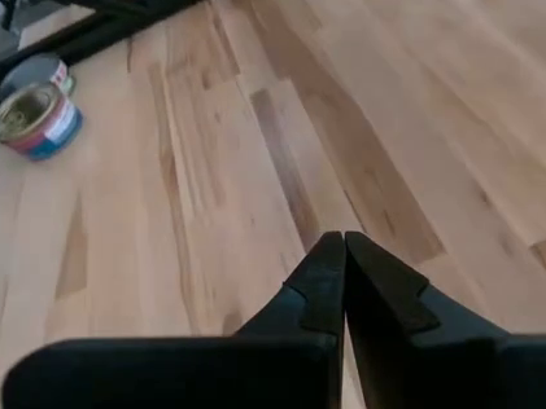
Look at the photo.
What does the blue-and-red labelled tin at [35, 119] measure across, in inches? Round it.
Roughly 3 inches
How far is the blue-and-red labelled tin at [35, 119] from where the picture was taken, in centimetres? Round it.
Roughly 45 centimetres
